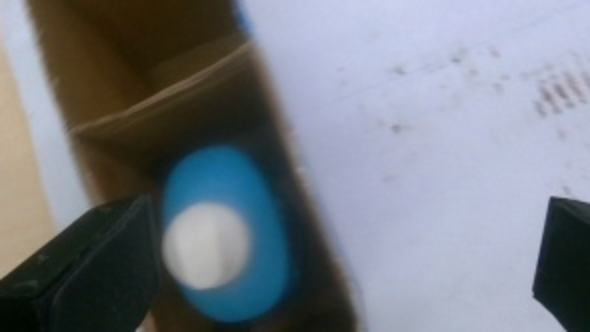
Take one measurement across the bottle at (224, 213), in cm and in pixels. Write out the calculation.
Actual size ≈ 8.0 cm
Edge pixels: (221, 146), (229, 320)
Apparent size = √((229 − 221)² + (320 − 146)²) = 174 px
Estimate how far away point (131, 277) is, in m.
0.086
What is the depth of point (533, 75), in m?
0.353
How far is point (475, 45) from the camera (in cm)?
36.0
